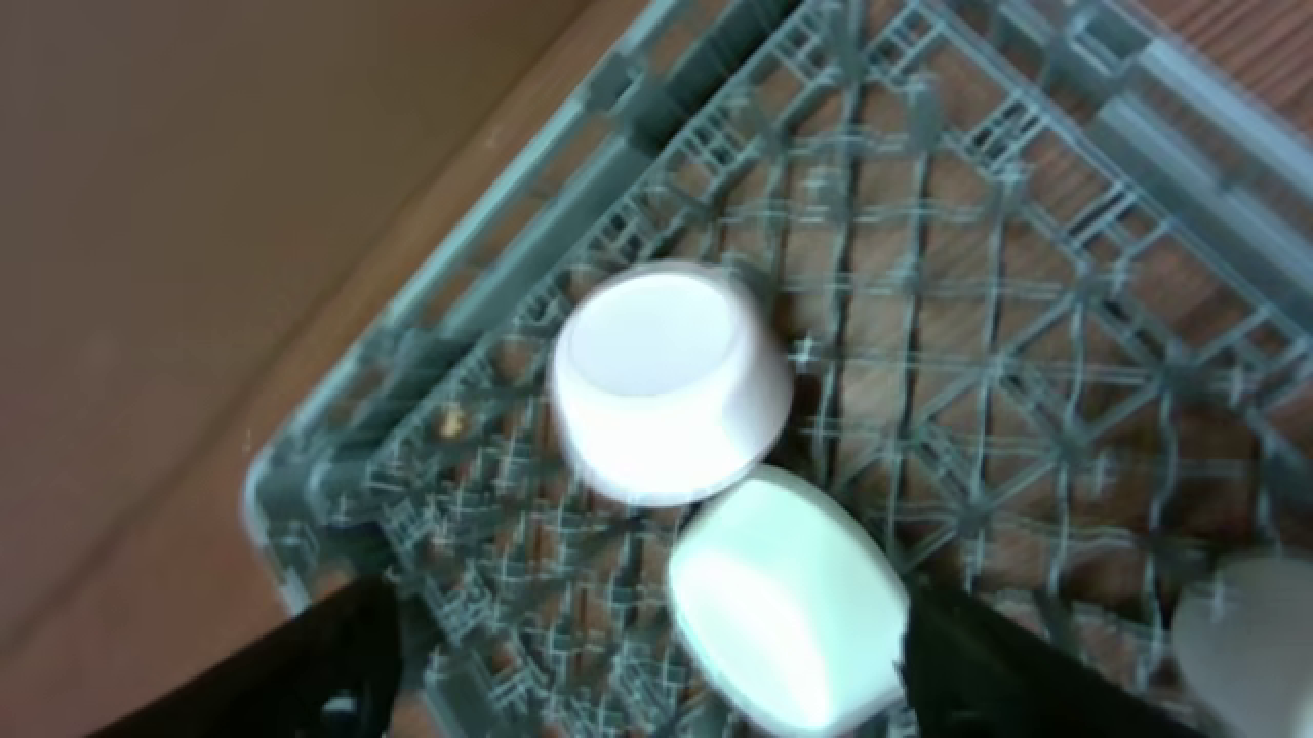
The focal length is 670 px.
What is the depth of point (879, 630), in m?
0.26
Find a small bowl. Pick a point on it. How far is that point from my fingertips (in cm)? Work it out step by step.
Where the fingertips would meet: at (649, 610), depth ≈ 9.5 cm
Small bowl: at (671, 380), depth ≈ 29.2 cm
Forward = object depth − fingertip depth = 29.2 − 9.5 = 19.7 cm
Right of the fingertips ≈ 1.0 cm
Down from the fingertips ≈ -2.9 cm
Distance = √(forward² + right² + down²) = √(19.7² + 1.0² + (-2.9)²) = 19.9 cm
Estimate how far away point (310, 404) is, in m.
0.39
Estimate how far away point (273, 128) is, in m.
0.37
